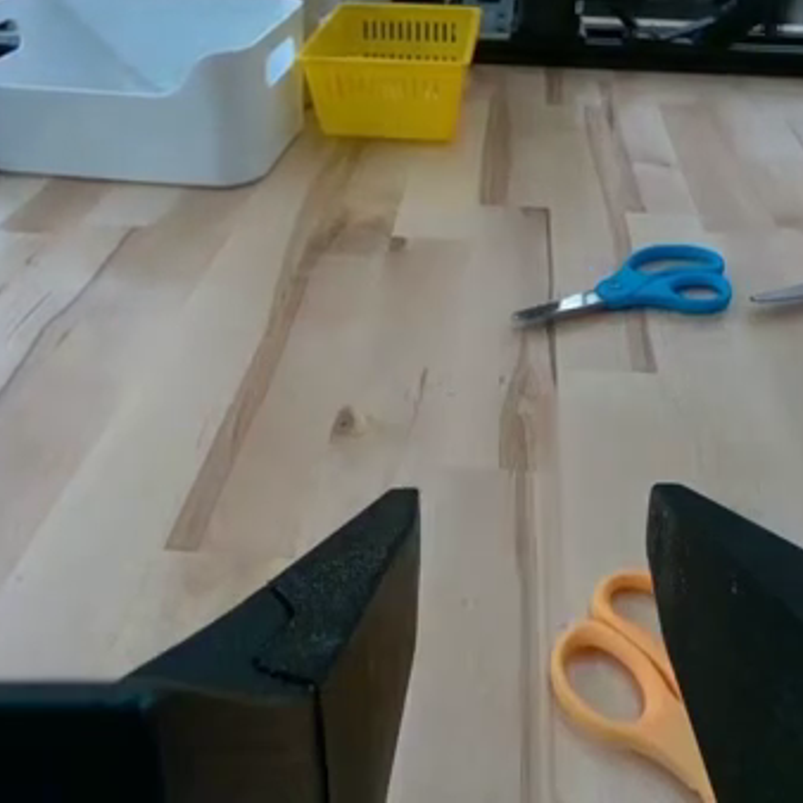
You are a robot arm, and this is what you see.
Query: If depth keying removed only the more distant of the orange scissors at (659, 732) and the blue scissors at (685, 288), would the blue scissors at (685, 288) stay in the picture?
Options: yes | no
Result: no
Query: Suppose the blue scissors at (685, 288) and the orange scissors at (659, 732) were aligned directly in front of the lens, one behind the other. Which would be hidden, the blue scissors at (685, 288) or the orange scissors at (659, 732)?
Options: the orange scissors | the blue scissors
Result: the blue scissors
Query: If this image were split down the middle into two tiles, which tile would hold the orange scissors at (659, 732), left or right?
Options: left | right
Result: right
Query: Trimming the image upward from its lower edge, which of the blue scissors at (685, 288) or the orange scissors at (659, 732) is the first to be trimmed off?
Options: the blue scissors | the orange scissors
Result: the orange scissors
